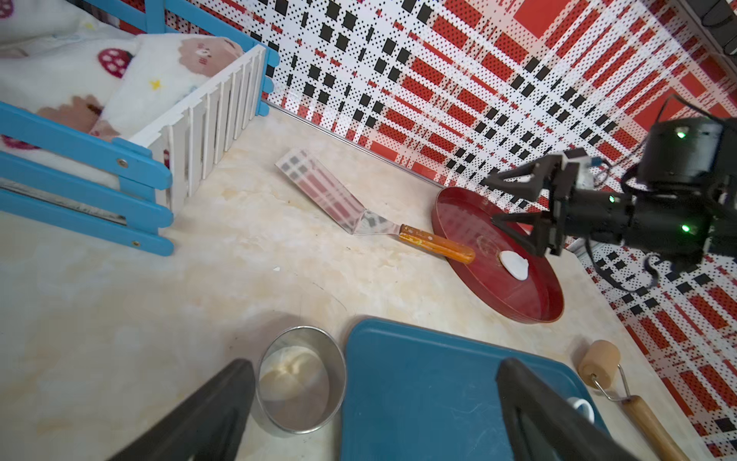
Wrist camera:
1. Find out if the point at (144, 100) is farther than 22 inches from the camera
Nope.
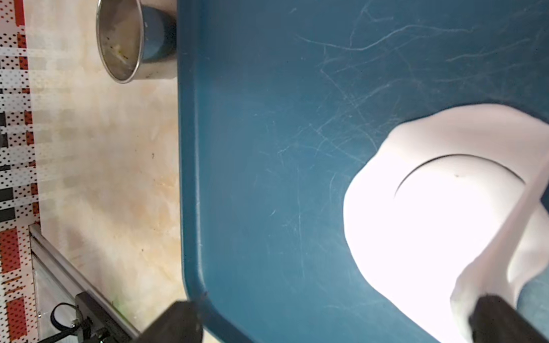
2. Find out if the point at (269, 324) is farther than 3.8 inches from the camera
Yep.
